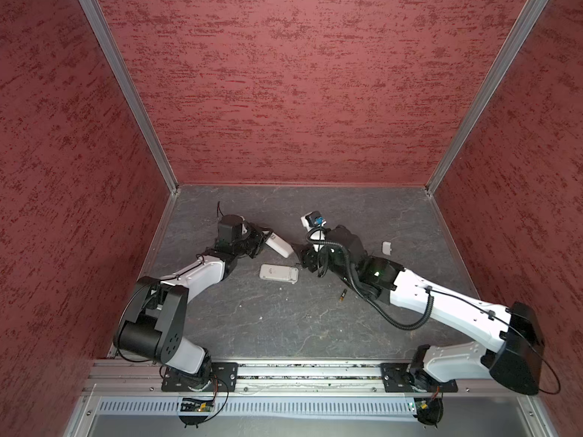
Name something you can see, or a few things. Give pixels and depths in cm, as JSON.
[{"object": "aluminium front rail frame", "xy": [108, 378], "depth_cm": 76.5}, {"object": "perforated cable duct", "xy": [104, 404], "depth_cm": 71.4}]
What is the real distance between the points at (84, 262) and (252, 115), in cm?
69.9
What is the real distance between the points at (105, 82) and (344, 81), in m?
0.749
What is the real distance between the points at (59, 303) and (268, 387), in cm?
57.2
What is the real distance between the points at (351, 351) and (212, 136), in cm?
90.6
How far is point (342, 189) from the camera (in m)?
1.228
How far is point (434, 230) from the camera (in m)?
1.089
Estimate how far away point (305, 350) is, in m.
0.802
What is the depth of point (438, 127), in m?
1.046
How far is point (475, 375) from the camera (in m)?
0.539
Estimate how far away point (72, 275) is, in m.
0.706
